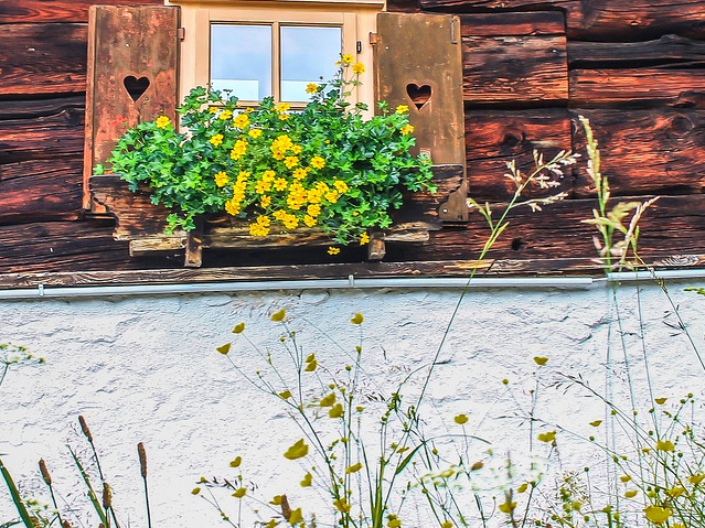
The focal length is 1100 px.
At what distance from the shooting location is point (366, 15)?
14.2 ft

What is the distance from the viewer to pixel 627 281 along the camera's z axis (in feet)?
13.2

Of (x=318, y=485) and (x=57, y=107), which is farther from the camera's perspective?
(x=57, y=107)

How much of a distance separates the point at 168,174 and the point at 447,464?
1.36m

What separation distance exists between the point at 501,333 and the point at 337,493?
2.33m

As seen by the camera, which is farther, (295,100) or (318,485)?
(295,100)

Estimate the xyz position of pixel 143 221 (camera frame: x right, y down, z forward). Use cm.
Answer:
(-74, -15, 388)

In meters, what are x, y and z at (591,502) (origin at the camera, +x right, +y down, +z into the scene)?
(0.72, 0.72, 3.38)

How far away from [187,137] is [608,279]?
1576 mm

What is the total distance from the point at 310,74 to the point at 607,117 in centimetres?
120

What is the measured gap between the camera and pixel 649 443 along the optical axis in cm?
307

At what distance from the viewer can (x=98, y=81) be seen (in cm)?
409

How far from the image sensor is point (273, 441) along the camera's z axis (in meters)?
3.71

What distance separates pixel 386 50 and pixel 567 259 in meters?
1.05

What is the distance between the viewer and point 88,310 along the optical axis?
386cm

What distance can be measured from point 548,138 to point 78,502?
2221 millimetres

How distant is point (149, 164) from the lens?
382cm

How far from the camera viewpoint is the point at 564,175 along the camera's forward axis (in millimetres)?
4285

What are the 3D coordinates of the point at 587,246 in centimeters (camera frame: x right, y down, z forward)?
(90, -7, 424)

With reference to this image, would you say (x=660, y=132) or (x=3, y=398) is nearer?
(x=3, y=398)

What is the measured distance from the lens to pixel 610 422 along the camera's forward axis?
3.54 meters
